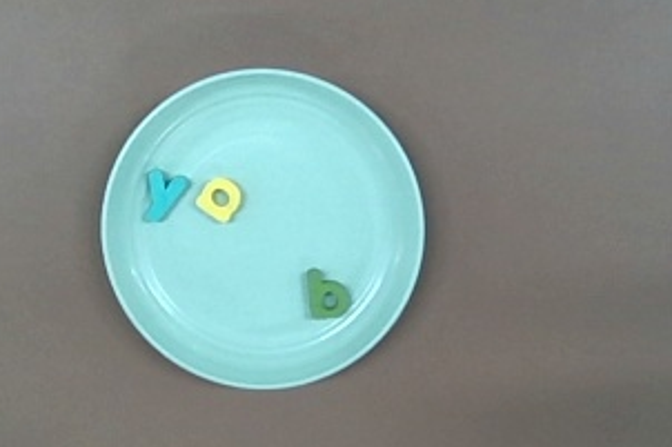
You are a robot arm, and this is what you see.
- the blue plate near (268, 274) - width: 19.7 cm
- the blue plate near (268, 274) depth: 55.5 cm
